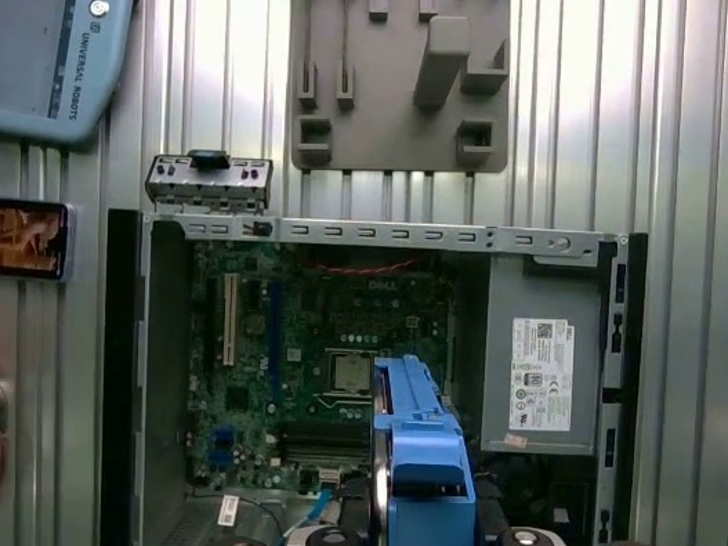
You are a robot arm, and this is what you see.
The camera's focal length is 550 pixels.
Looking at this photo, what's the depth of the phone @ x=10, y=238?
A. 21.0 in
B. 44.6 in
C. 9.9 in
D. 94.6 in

A

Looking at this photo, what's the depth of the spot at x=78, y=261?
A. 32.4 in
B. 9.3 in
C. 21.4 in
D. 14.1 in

C

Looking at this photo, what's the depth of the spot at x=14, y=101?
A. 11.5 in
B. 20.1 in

B

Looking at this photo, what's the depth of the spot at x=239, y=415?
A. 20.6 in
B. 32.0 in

A

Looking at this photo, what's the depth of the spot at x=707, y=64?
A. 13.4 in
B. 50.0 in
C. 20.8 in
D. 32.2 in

C

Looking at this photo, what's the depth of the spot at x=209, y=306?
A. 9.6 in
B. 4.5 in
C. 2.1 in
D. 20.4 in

D

